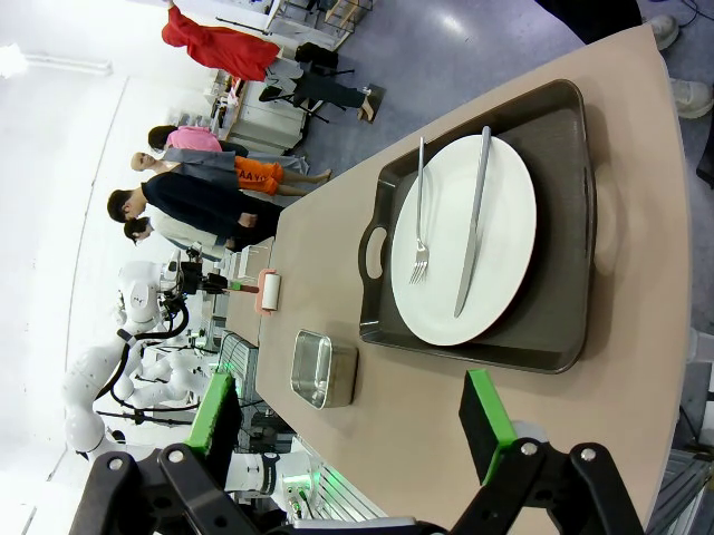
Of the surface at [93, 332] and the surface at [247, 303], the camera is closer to the surface at [247, 303].
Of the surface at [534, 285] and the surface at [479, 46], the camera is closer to the surface at [534, 285].
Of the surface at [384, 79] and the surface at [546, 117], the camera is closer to the surface at [546, 117].
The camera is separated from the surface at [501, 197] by 1.4 ft.
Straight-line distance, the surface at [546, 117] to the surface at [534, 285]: 0.6 ft.
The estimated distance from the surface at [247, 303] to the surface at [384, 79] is 6.1 ft.
